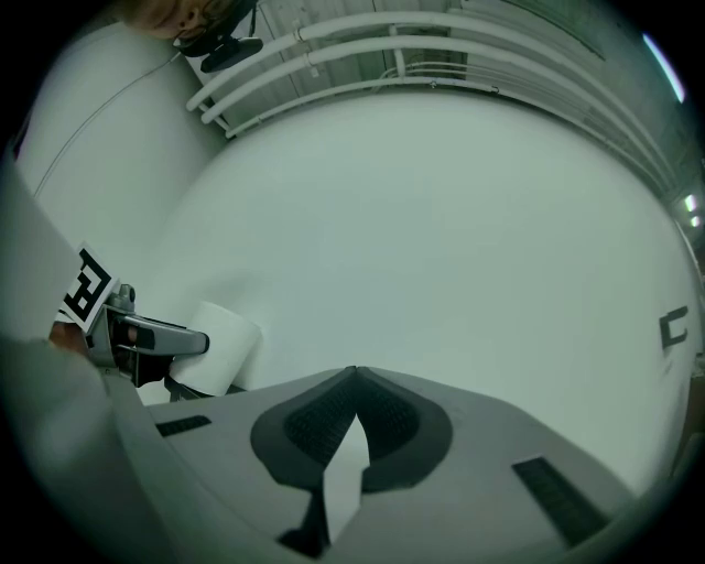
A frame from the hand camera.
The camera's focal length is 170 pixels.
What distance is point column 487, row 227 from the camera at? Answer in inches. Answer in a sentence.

Point column 487, row 227 lies at roughly 8.0 in from the camera.

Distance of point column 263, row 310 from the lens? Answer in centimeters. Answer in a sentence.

Along the camera's viewing axis, point column 263, row 310 is 23.2 cm out.

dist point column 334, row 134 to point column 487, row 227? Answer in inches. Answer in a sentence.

A string stretched from point column 334, row 134 to point column 487, row 227 would measure 18.9 in.

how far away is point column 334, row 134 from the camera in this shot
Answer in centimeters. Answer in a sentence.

Looking through the camera, point column 334, row 134 is about 39.6 cm away.

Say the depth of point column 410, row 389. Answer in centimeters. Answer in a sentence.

Point column 410, row 389 lies at roughly 6.9 cm from the camera.

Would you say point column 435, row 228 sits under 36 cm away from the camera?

yes

